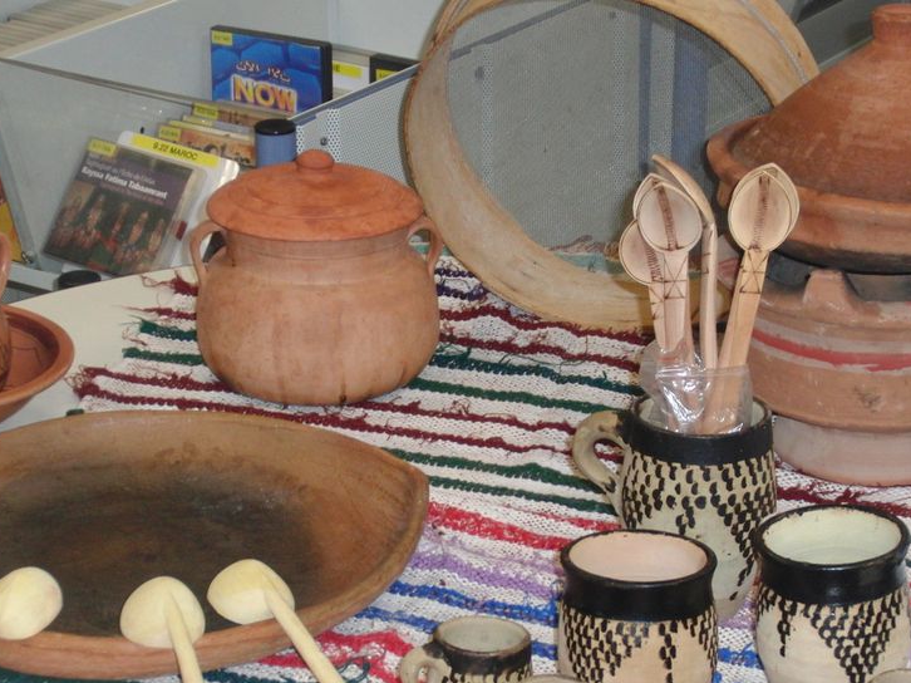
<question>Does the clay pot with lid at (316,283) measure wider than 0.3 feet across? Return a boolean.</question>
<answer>true</answer>
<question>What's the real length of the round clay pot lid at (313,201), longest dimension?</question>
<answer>around 0.6 feet</answer>
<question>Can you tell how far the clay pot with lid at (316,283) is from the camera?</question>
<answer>around 6.5 feet</answer>
